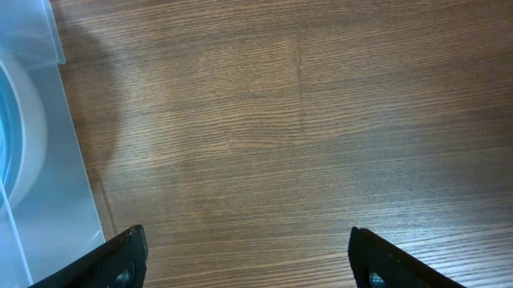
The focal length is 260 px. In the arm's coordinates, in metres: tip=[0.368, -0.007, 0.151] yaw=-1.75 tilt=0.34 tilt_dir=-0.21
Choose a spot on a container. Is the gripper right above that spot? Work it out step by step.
Container: pixel (50, 228)
Going straight down, the gripper lands at: (253, 164)
Offset right in the picture ≈ -0.208 m
Offset up in the picture ≈ -0.069 m
Picture right, in the arm's axes = (cos(yaw), sin(yaw)) = (cos(-1.75), sin(-1.75)) = (-0.178, -0.984)
Picture up, in the arm's axes = (-sin(yaw), cos(yaw)) = (0.984, -0.178)
Move = offset right · picture right + offset up · picture up = -0.208 · (-0.178, -0.984) + (-0.069) · (0.984, -0.178) = (-0.031, 0.217) m
New position = tip + move = (0.368, -0.007) + (-0.031, 0.217) = (0.337, 0.210) m
Length of the move = √((-0.031)² + 0.217²) = 0.219 m
Lined up (within 0.02 m)? 0.219 ≥ 0.02, so no
